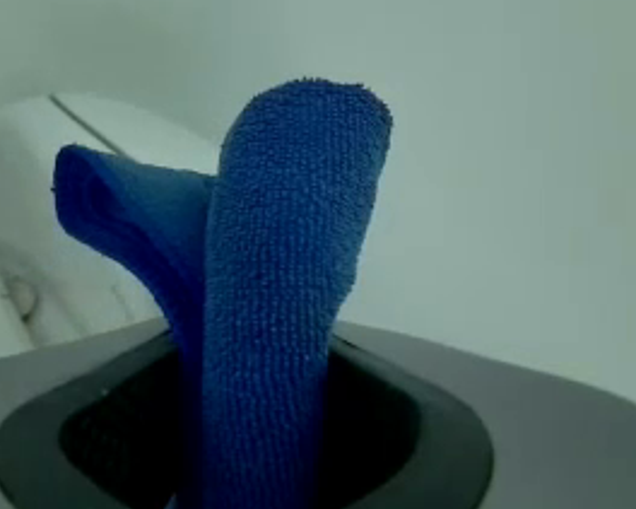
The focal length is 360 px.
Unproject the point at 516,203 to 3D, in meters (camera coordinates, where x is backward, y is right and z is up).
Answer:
(-0.372, 0.211, 0.044)

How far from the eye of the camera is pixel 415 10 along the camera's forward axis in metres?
0.30

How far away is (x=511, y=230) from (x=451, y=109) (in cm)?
15.0

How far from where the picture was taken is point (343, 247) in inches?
3.27

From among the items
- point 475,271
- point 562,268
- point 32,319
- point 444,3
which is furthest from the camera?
point 475,271

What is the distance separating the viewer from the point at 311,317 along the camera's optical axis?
0.08 metres

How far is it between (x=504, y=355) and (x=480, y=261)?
160 mm

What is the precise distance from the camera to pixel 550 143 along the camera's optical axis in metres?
0.32

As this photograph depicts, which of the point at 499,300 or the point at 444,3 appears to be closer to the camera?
the point at 444,3

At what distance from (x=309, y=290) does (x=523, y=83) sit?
0.33 meters

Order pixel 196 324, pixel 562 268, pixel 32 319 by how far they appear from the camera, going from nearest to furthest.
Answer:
pixel 196 324 < pixel 32 319 < pixel 562 268

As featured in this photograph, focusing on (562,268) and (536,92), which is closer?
(536,92)

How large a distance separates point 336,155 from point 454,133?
32.5cm

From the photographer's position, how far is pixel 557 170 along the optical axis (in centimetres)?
32.7

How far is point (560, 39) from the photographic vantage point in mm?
253

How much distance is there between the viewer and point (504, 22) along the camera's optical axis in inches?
10.52

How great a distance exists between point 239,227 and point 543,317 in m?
0.47

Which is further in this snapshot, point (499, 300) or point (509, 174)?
point (499, 300)

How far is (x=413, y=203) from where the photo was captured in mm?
438

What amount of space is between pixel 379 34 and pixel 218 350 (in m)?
0.36

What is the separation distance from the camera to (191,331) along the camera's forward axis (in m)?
0.09

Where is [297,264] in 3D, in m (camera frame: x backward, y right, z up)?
(-0.080, -0.004, -0.002)

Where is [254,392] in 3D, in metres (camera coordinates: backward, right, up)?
(-0.080, -0.013, -0.030)
